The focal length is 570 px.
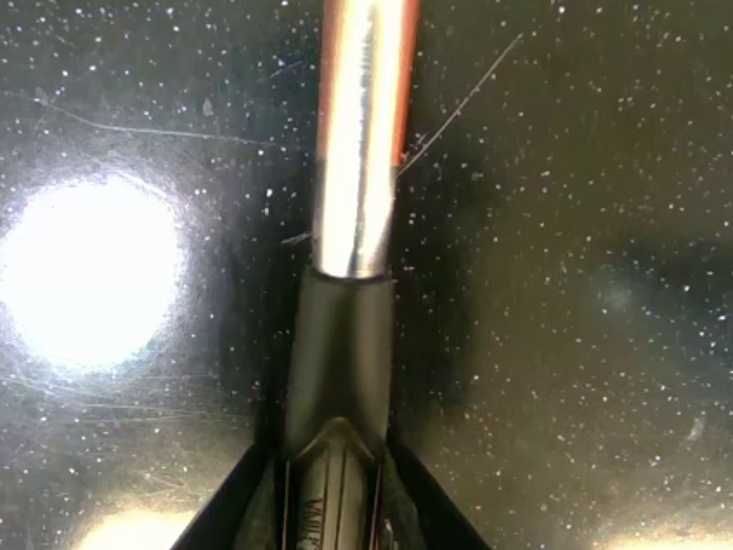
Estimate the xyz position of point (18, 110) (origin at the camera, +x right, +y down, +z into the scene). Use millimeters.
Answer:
(-49, -23, 77)

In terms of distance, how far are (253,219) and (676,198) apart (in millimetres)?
64

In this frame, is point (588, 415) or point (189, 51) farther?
point (588, 415)

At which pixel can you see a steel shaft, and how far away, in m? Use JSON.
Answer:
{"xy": [364, 115], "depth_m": 0.075}

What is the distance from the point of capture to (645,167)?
3.44 inches

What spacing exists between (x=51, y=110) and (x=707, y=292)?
104mm

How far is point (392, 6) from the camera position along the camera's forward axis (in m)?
0.073

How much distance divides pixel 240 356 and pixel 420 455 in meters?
0.035

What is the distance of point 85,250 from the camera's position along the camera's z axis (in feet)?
0.272

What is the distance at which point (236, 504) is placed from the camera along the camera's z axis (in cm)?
7.3

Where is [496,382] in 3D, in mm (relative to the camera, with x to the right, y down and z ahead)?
(21, 18, 95)

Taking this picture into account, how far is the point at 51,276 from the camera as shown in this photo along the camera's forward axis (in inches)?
3.28

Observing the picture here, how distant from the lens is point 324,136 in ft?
0.256

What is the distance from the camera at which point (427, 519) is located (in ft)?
0.234

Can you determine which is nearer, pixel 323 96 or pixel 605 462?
pixel 323 96

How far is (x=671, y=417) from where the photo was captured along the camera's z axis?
3.94 inches

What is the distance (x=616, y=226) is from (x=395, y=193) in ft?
0.113
